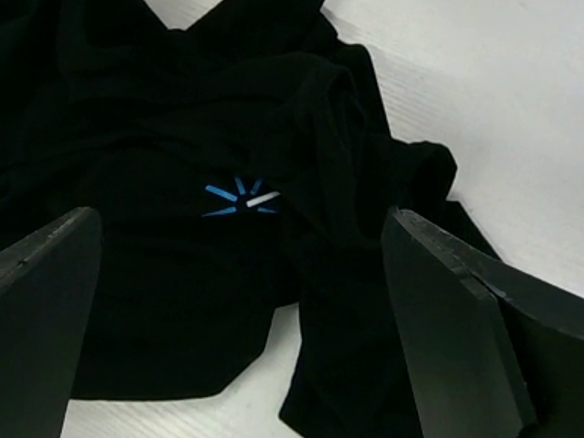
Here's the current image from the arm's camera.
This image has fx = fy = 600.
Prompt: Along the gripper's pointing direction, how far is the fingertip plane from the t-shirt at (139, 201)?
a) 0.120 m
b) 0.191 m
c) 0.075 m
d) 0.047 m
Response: a)

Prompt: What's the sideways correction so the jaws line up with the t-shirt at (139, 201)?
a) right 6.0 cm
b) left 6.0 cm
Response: b)

